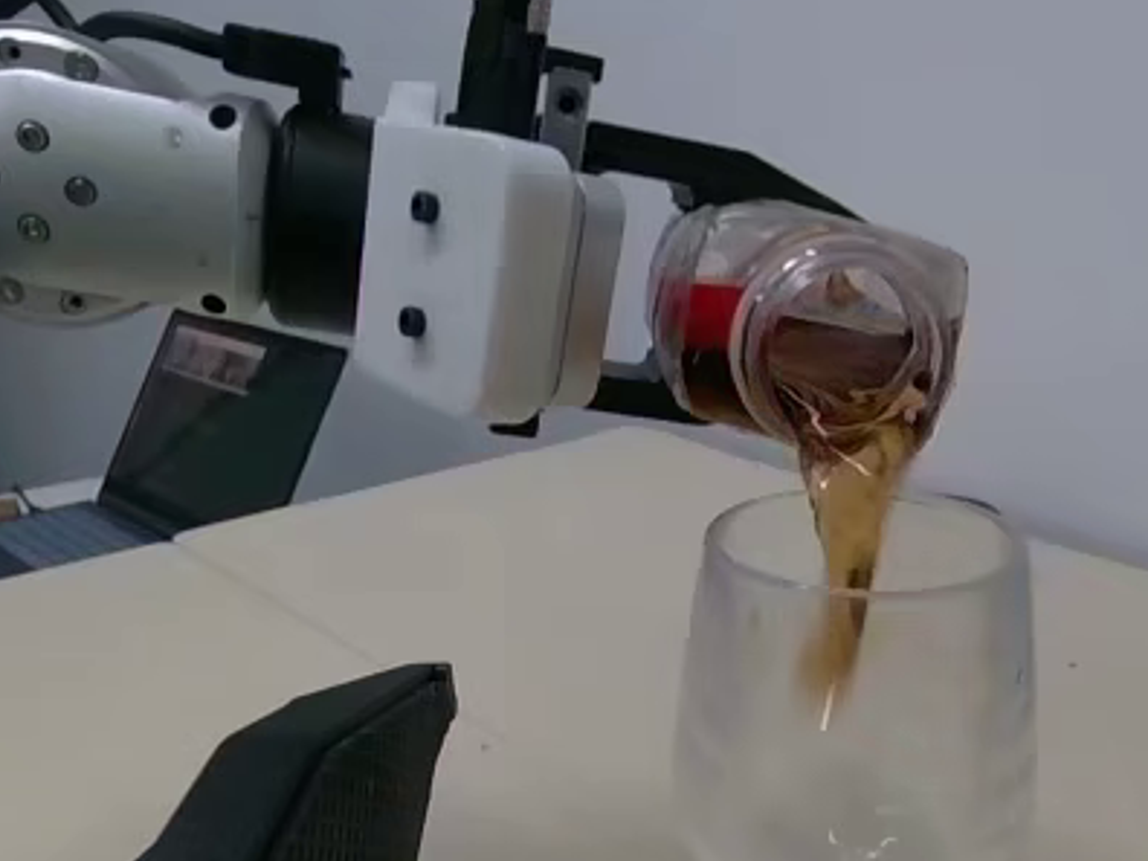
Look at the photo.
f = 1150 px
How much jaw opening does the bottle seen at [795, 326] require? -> 4.4 cm
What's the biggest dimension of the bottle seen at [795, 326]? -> 6.3 cm
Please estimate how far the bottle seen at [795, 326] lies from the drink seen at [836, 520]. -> 3.7 cm
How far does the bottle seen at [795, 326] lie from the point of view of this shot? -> 21.4 cm
